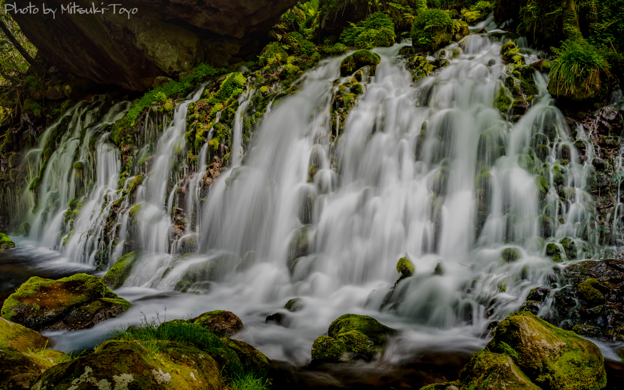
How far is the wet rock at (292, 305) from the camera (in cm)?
682.4
